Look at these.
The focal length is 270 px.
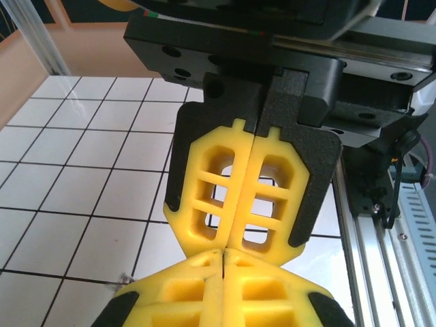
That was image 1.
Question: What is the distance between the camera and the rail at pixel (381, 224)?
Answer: 406 millimetres

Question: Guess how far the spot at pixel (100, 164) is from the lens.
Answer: 518 millimetres

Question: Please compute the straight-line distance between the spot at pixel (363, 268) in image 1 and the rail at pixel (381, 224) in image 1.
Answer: 78 millimetres

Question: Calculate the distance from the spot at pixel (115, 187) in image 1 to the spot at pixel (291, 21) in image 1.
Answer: 458 millimetres

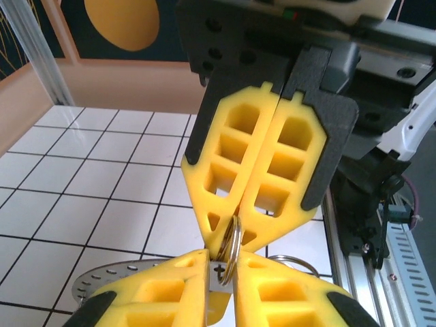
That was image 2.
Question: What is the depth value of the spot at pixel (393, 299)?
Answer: 380 millimetres

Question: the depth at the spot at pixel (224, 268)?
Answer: 93 millimetres

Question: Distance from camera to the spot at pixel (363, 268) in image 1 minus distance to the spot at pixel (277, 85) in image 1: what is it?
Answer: 291 millimetres

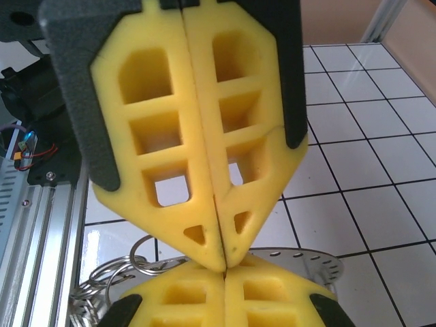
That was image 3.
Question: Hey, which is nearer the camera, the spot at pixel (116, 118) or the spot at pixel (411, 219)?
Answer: The spot at pixel (116, 118)

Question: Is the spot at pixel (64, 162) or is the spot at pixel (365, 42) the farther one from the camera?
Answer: The spot at pixel (365, 42)

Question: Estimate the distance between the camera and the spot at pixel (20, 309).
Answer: 319 millimetres

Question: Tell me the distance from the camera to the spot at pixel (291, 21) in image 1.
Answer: 82 millimetres

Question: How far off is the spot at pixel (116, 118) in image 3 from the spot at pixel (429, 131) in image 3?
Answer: 656 millimetres

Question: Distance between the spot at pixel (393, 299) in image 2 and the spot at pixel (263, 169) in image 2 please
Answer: 415 millimetres

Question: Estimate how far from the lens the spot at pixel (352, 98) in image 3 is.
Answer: 573 millimetres

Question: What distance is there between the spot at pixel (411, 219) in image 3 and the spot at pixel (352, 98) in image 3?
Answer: 276 millimetres

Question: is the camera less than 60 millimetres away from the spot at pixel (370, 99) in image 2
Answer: No

